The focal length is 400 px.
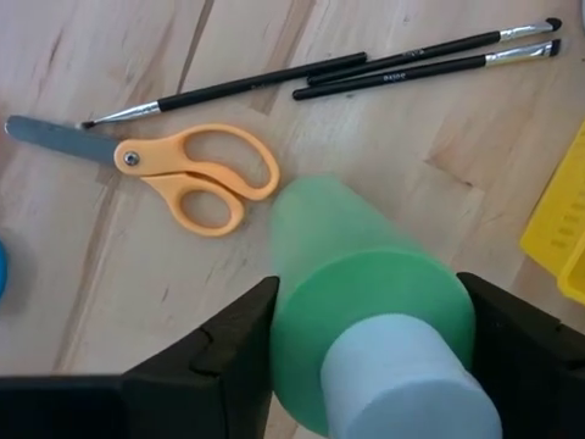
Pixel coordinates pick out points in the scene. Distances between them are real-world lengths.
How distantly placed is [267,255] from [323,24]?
0.122m

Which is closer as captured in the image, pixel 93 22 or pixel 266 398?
pixel 266 398

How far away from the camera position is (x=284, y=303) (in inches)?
3.36

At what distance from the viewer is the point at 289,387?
0.283ft

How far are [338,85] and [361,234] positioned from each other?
0.410ft

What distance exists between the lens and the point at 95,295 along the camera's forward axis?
218 mm

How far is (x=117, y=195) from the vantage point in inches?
8.15

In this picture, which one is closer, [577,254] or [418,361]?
[418,361]

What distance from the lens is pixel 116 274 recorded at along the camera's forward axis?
216mm

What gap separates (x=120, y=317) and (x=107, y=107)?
109 mm

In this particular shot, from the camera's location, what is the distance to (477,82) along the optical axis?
0.679ft

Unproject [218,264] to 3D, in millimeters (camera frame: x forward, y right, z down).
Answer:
(219, -39, 24)

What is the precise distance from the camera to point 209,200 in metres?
0.209

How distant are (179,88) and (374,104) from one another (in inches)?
3.88

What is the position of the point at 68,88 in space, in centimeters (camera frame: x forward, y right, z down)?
(19.5, -10.4, -6.1)

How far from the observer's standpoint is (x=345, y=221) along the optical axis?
113 mm

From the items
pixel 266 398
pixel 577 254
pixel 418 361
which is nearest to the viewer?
pixel 418 361

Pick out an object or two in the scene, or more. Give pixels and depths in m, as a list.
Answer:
- green paint bottle [350,274]: 0.082 m
